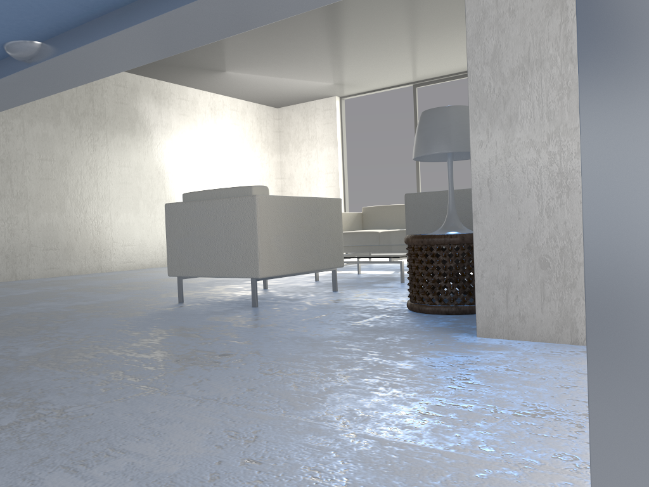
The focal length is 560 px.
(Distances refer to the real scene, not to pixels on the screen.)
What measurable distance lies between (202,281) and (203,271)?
1733mm

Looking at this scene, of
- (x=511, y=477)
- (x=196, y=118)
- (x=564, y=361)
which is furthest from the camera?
(x=196, y=118)

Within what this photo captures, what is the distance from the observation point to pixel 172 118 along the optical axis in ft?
25.2

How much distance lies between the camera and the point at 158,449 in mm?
1034

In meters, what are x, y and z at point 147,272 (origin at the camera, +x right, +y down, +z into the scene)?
(-2.04, 0.33, 6.48)

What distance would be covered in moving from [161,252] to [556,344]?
6420 mm

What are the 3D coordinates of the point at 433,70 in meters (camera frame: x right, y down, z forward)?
(1.47, -2.34, 7.61)

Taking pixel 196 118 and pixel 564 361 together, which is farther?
pixel 196 118

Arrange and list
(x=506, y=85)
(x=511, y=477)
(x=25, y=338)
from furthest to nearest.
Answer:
(x=25, y=338) → (x=506, y=85) → (x=511, y=477)

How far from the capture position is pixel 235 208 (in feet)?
9.89

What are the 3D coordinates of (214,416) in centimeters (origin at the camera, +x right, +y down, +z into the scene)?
(-24, 37, 120)

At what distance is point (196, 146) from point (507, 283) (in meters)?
6.79

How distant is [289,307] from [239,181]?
6.04m

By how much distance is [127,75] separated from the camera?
7117 mm

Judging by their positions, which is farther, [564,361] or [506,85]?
[506,85]

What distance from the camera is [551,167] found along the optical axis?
5.84ft

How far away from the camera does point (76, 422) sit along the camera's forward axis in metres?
1.21

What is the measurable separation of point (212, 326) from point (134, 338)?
33 cm

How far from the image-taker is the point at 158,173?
24.5 feet

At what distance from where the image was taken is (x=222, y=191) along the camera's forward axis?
316 cm

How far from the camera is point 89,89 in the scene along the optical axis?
21.9 feet

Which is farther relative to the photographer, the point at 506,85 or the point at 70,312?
the point at 70,312

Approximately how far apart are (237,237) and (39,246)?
13.5 feet
